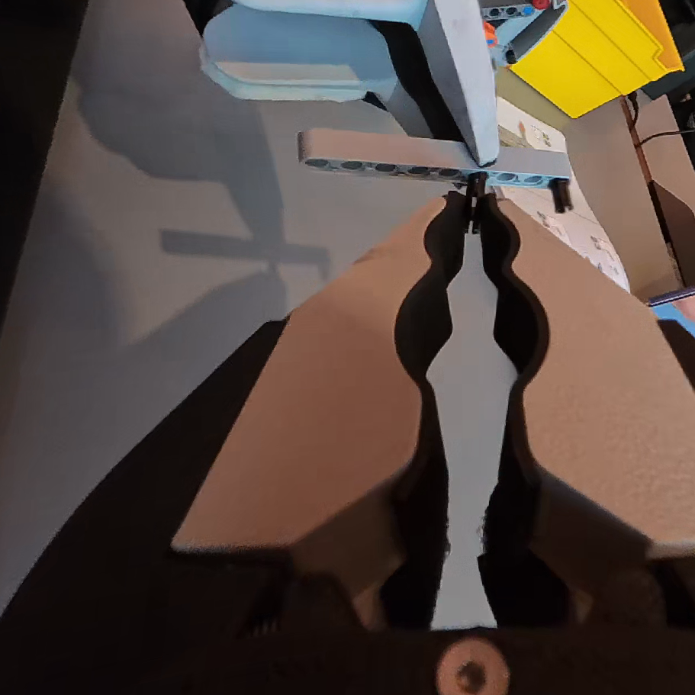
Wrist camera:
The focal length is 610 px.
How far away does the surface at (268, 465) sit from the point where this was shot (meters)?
0.079 m
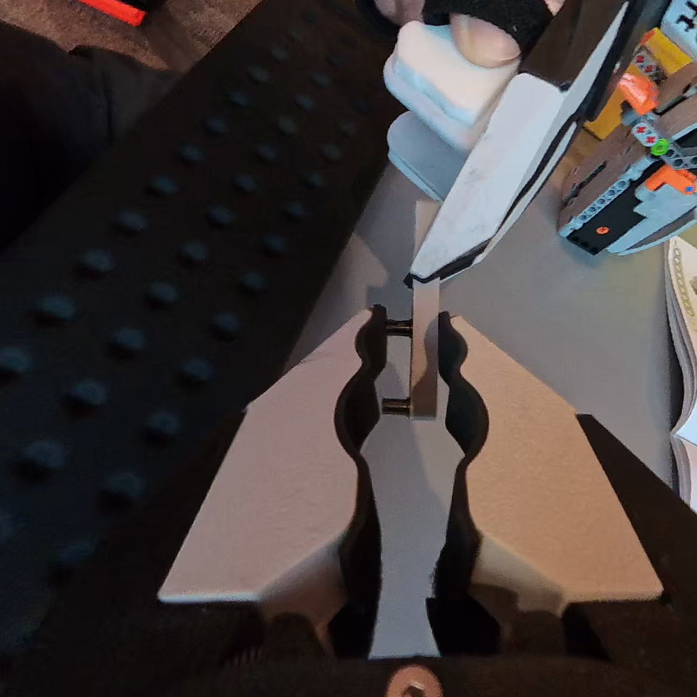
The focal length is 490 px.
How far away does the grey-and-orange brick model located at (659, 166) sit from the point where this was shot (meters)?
0.247 m
